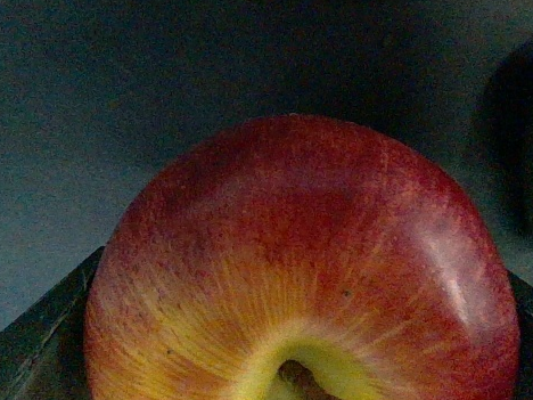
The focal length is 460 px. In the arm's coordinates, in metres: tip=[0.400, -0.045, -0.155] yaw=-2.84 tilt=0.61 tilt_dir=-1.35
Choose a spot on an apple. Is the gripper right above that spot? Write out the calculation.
Apple: at (302, 278)
Spot straight below the gripper: (286, 265)
Error right in the image ~ -0.003 m
Error up in the image ~ 0.004 m
Image right, in the arm's axes = (cos(yaw), sin(yaw)) = (cos(-2.84), sin(-2.84)) = (-0.955, -0.297)
Image up, in the arm's axes = (-sin(yaw), cos(yaw)) = (0.297, -0.955)
Move = error right * image right + error up * image up = -0.003 * (-0.955, -0.297) + 0.004 * (0.297, -0.955) = (0.004, -0.003) m
New position = tip + move = (0.400, -0.045) + (0.004, -0.003) = (0.404, -0.048) m
Distance to move = sqrt(0.004**2 + (-0.003)**2) = 0.005 m
Lined up (within 0.02 m)? 0.005 < 0.02, so yes
